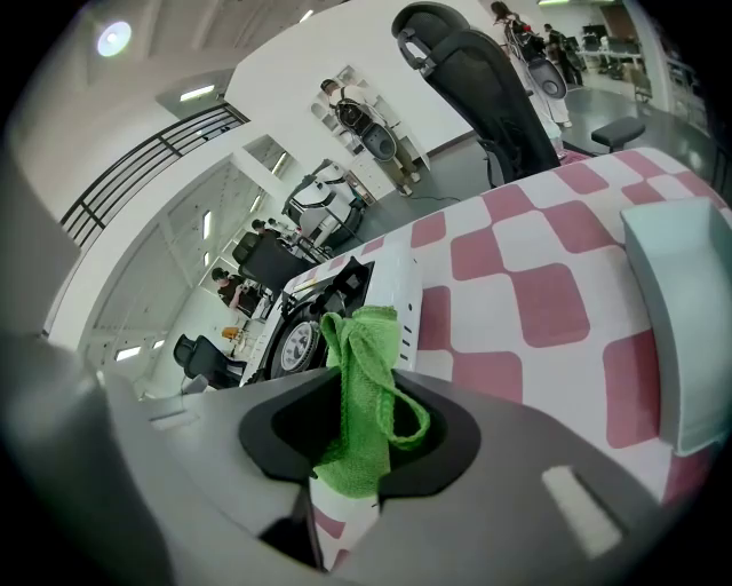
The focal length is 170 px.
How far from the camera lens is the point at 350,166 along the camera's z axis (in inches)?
92.92

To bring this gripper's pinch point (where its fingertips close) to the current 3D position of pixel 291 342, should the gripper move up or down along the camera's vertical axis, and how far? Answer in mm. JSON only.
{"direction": "down", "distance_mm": 27}

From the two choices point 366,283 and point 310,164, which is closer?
point 366,283

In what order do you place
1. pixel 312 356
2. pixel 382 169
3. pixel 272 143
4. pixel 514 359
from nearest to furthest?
pixel 514 359 < pixel 312 356 < pixel 382 169 < pixel 272 143

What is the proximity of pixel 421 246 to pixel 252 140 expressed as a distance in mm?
3875

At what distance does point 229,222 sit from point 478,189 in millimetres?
6620

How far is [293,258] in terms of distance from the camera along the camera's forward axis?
1.684 m

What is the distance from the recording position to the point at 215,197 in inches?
118.55

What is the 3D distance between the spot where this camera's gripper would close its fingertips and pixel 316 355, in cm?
8.5

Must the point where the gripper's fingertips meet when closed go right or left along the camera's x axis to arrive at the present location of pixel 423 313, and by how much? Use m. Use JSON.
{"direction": "right", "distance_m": 0.082}

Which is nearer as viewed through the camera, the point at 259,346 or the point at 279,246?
the point at 259,346

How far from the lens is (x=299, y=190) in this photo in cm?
212.1

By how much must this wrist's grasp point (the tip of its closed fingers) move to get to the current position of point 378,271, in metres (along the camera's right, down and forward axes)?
(0.021, -0.069, 0.076)

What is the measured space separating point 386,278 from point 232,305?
2.808 m

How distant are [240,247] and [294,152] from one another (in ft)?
8.140

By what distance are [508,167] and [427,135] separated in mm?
2589

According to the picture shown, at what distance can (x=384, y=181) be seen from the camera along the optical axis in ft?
7.980

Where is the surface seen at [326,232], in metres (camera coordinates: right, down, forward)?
(-0.488, -0.680, 2.113)

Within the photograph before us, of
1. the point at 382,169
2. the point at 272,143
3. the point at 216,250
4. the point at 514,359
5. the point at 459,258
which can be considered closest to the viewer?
the point at 514,359

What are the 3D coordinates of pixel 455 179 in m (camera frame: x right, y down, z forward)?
(1.008, -1.192, 1.610)

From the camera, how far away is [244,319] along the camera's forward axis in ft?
18.275

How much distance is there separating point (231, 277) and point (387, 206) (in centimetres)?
256.4

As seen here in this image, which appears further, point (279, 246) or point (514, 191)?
point (279, 246)

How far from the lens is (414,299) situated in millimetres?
178

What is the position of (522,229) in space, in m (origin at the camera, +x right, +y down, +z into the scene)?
(0.199, -0.072, 0.168)

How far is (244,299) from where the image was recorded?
2262 millimetres

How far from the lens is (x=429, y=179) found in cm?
199.1
